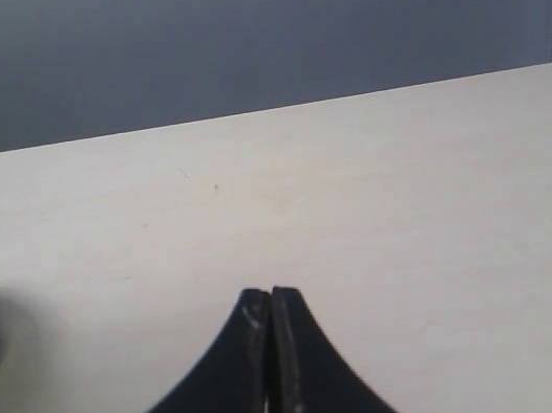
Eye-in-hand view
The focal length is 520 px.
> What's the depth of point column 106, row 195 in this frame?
518 mm
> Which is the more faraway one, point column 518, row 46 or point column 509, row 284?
point column 518, row 46
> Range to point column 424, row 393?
291 mm
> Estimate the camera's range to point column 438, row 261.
370 mm
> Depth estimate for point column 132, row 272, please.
414 mm
